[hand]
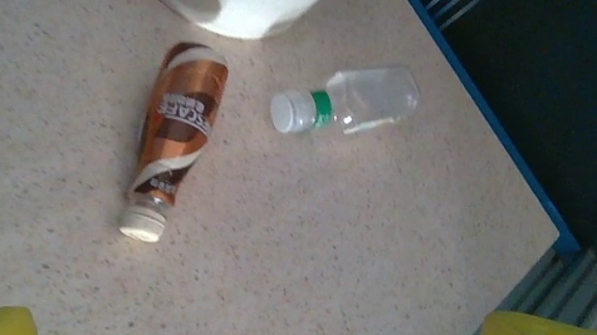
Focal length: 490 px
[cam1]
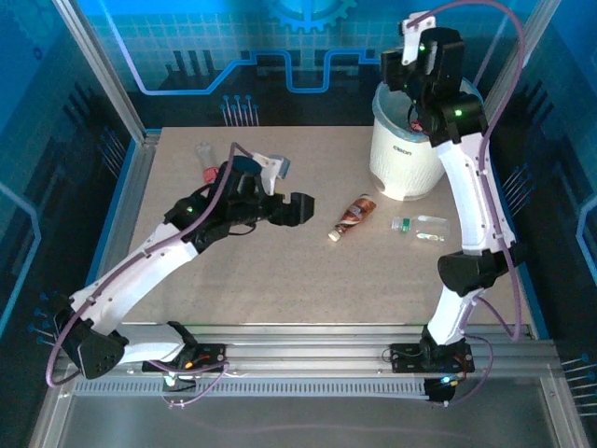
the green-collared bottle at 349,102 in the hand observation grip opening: 6.2 centimetres
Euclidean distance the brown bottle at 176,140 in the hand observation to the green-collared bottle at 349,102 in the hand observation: 18.9 centimetres
